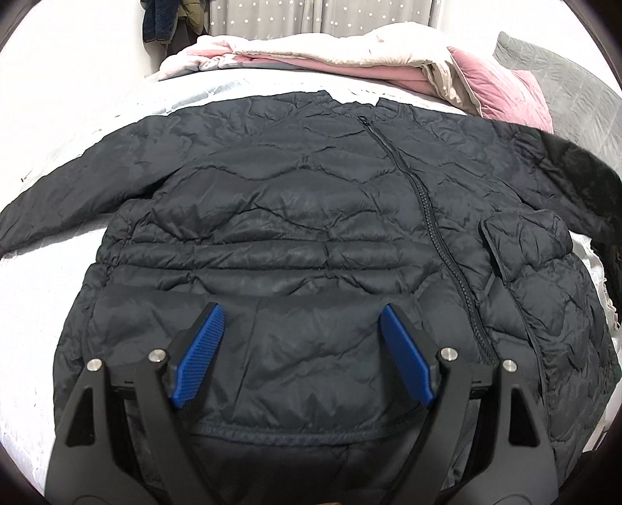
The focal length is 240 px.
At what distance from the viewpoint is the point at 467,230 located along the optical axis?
17.2cm

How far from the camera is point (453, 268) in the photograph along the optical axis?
14.3cm

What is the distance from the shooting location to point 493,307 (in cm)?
12.3

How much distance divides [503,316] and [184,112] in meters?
0.382

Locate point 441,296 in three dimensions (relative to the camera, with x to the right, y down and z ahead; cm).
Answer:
(8.6, 3.0, 13.0)

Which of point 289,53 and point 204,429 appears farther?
point 289,53

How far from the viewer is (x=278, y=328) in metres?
0.105

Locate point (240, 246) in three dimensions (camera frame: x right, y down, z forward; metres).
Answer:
(-0.038, -0.001, 0.142)

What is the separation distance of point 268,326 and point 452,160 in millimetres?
297

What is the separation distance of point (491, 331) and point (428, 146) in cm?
25.2

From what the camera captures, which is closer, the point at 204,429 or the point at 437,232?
the point at 204,429

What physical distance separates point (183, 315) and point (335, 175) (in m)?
0.148

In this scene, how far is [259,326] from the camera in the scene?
0.348 ft

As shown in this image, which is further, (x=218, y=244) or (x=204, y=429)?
(x=218, y=244)

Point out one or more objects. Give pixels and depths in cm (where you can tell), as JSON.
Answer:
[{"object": "star-print curtain", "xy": [279, 11]}, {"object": "jacket", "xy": [296, 217], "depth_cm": 15.1}, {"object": "bed", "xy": [46, 303]}, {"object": "flap pocket", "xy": [521, 241]}, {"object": "stitched hem", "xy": [279, 438], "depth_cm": 7.8}]

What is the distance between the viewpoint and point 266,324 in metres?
0.106

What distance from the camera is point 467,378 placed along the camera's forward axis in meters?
0.054

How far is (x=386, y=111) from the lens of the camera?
34.1 centimetres
